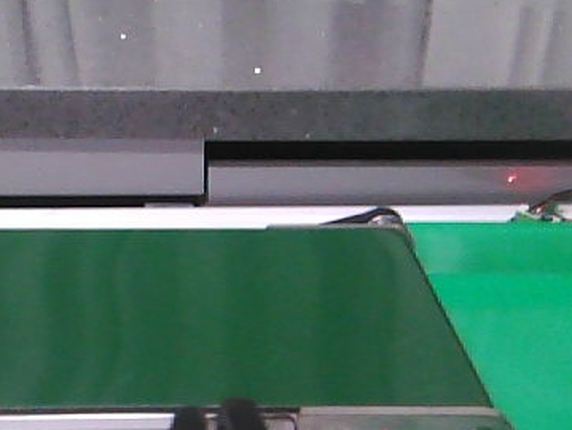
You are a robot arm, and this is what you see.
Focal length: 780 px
The scene depth at pixel <515, 276> is 529mm.
The z-distance from the camera to pixel <284, 236> is 418mm.
Relative to the camera, pixel <517, 293> sits at a depth of 513mm.
The camera sees pixel <260, 303> at a depth of 358mm.
The photo places pixel <215, 89> at a depth of 566mm.
